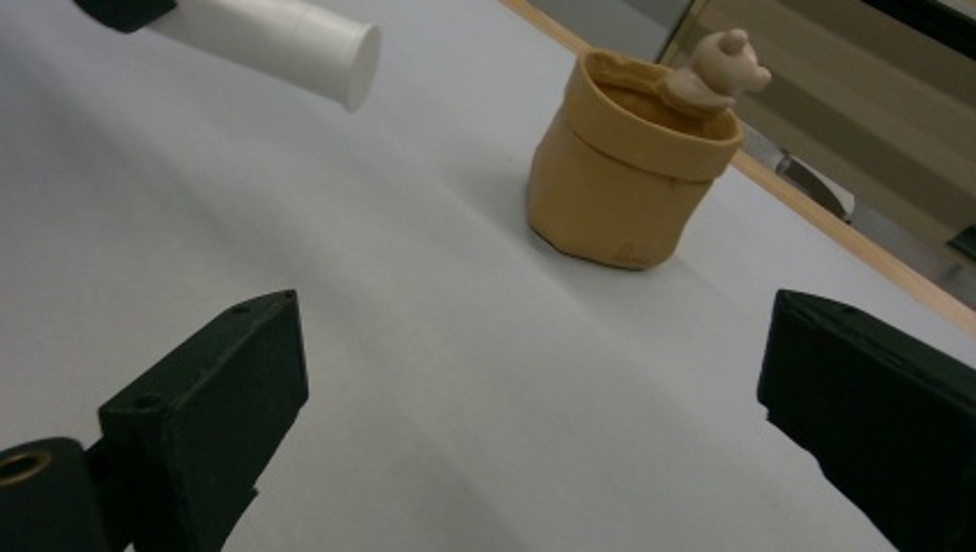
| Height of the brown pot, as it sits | 7.6 cm. |
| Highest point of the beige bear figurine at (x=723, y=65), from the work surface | 10.1 cm. |
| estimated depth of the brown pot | 20.2 cm. |
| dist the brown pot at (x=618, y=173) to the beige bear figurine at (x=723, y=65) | 6.5 cm. |
